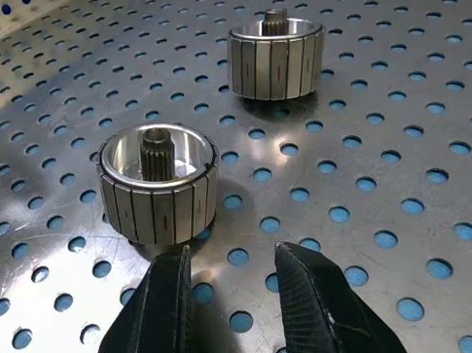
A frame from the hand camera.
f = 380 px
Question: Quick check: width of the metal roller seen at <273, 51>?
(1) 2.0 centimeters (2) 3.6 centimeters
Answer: (2) 3.6 centimeters

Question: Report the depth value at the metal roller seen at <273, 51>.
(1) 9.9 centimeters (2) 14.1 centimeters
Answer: (2) 14.1 centimeters

